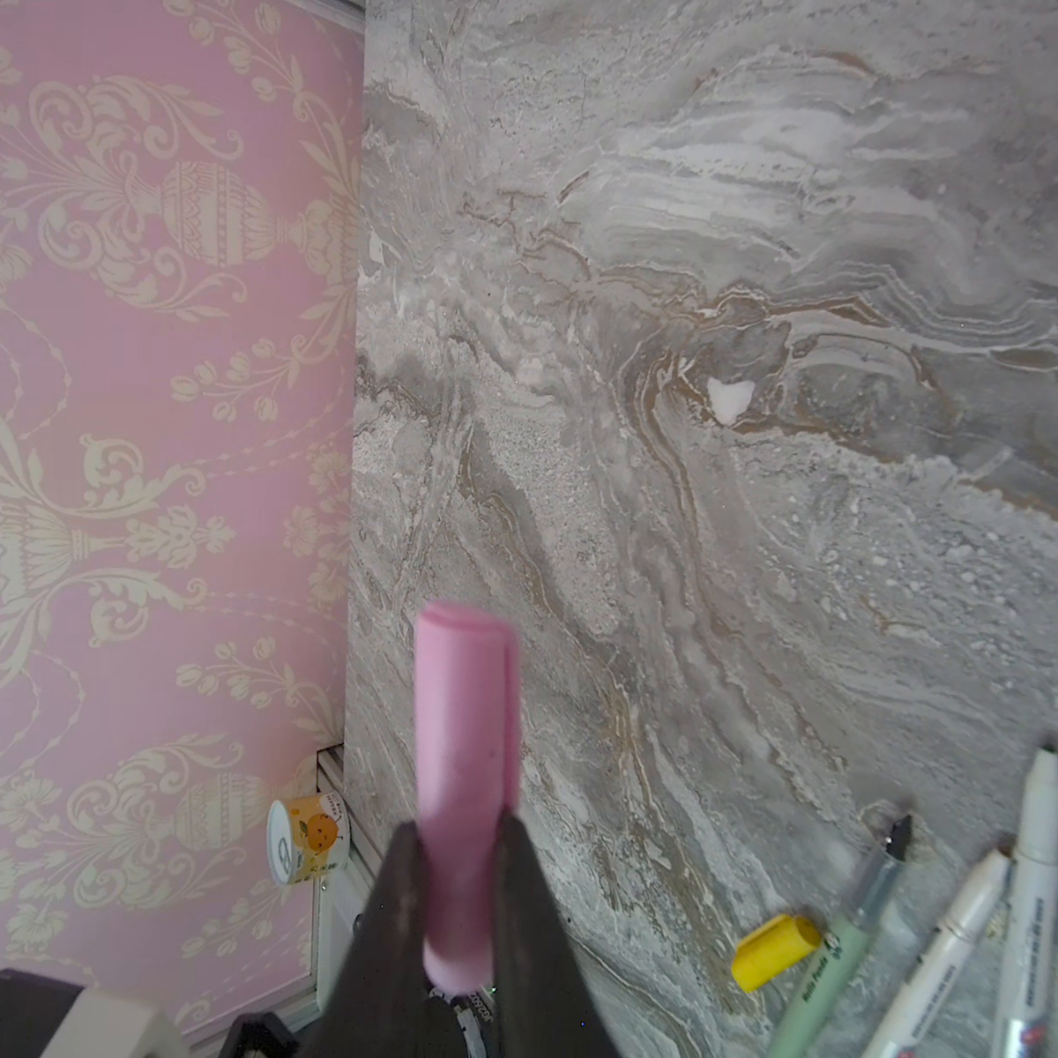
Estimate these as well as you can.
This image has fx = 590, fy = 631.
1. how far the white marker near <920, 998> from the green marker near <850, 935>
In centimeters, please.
About 2.2 cm.
